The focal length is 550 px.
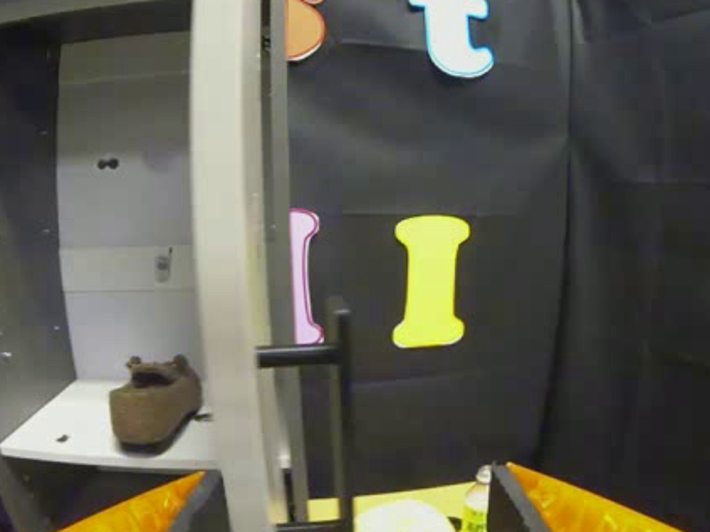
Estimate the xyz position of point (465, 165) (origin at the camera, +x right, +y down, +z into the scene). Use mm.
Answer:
(241, -250, 1161)

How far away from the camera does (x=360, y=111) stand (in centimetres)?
110.7

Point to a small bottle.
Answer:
(479, 519)

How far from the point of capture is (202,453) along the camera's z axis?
55.4cm

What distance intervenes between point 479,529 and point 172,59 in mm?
952

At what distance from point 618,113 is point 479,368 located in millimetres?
730

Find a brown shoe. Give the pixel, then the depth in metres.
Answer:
[151, 401], 0.558 metres

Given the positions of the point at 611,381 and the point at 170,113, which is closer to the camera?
the point at 170,113

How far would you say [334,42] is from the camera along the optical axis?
1.079 m

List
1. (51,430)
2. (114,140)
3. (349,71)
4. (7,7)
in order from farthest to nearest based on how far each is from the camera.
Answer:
(349,71)
(114,140)
(51,430)
(7,7)

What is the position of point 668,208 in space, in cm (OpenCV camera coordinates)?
(62.8, -12.8, 97.0)

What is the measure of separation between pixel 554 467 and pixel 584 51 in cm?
118.0

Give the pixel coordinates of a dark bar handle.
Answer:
(346, 418)

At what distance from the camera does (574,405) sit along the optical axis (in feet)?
3.947

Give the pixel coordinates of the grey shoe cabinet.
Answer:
(7,267)

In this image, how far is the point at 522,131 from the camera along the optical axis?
3.843 feet

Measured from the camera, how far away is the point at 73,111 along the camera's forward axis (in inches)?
29.53

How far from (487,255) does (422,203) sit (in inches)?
7.84

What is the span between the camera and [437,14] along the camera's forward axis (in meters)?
1.103

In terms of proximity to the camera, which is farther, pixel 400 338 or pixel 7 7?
pixel 400 338

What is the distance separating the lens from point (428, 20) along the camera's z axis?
43.39 inches
